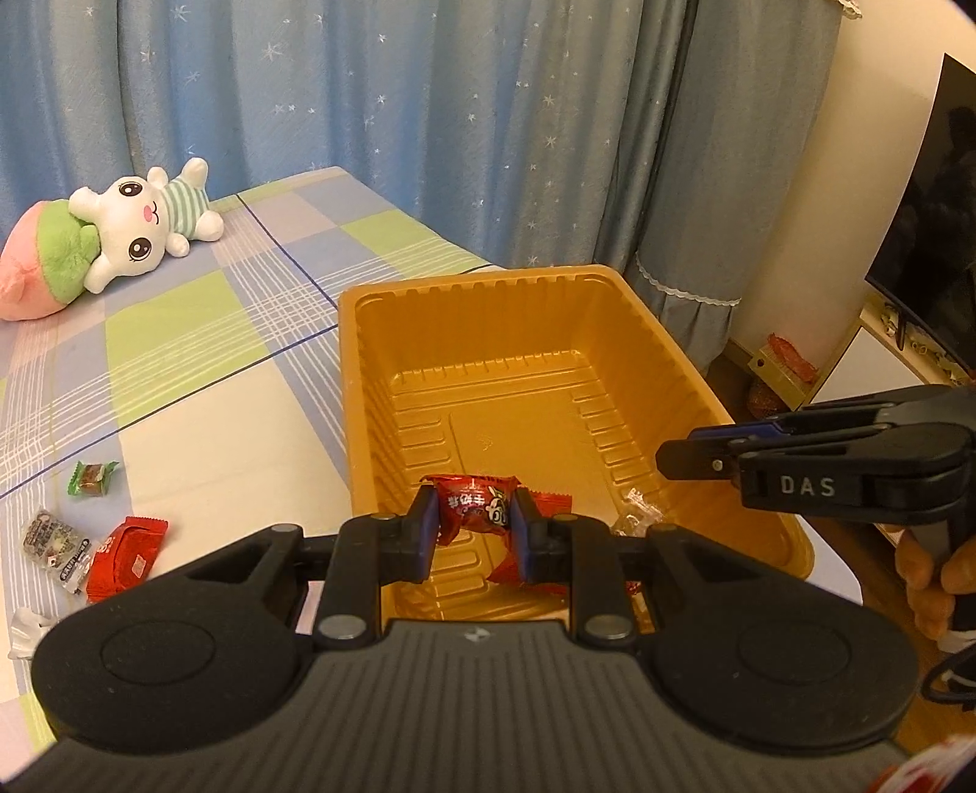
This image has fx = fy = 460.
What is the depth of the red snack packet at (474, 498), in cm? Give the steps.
Real size ≈ 1.9 cm
Endpoints: (470, 475), (481, 533)
Apparent size = √((481 − 470)² + (533 − 475)²) = 59 px
Depth = focal length × real size / apparent size = 460 × 1.9 / 59 = 14.8 cm
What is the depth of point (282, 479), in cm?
27.1
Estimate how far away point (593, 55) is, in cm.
88.4
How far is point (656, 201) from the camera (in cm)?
112.4
